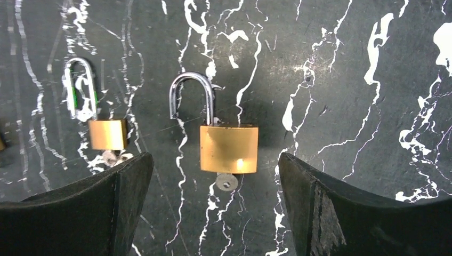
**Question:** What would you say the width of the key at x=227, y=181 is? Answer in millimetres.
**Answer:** 20 mm

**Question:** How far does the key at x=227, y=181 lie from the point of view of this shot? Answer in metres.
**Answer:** 0.203 m

